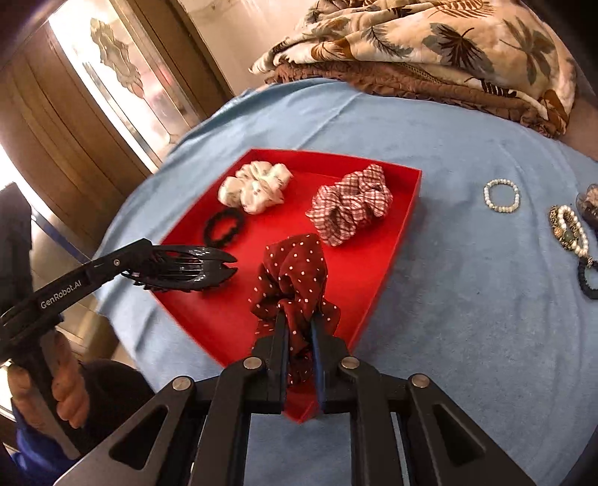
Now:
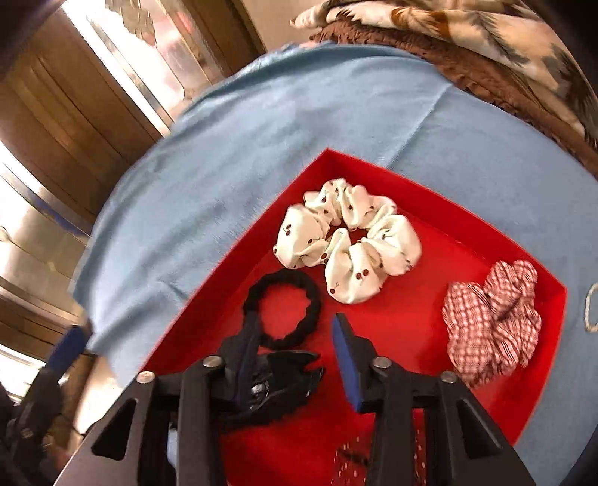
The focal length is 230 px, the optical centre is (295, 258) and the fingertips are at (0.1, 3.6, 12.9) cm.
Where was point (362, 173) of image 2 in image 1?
[269, 155]
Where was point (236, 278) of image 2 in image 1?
[198, 219]
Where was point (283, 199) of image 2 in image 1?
[223, 176]
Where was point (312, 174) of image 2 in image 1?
[241, 163]
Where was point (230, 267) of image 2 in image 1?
[193, 215]
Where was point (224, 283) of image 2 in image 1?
[190, 225]
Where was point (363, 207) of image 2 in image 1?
[263, 168]
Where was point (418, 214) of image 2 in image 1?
[306, 169]
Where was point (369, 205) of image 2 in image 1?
[268, 167]
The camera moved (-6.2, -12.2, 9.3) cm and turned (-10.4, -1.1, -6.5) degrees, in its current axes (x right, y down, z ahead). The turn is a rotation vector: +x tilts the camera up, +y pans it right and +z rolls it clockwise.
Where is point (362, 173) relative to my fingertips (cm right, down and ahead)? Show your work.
Same point in image 1: (269, 155)
Lens distortion: too large to triangulate
Depth ~ 16.6 cm
Right of the camera ~ 5.3 cm
Down from the camera ~ -6.6 cm
From the fingertips = (right, down, depth) - fingertips = (5.3, -6.6, 16.6) - (0.1, 3.6, 12.9) = (5.2, -10.2, 3.7) cm
Between the fingers? no
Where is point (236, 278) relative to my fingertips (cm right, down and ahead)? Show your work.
Same point in image 1: (198, 219)
Lens distortion: small
With the camera's turn undone = (198, 219) rotated by (10.4, 1.1, 6.5) degrees = (206, 164)
Shift in y = 164 - 278 = -114 px
Pixels from centre = 164 - 258 = -94 px
Depth = (focal length * move down - pixels from centre * move ahead) / shift = (230 * (-12.2) - (-94) * 9.3) / (-114) = (-2806 - (-874.2)) / (-114) = -1931.8 / (-114) = 16.9 cm
Right of the camera ~ -4.5 cm
Down from the camera ~ 1.6 cm
From the fingertips = (right, down, depth) - fingertips = (-4.5, 1.6, 16.9) - (0.1, 3.6, 12.9) = (-4.6, -2.0, 4.0) cm
Between the fingers? no
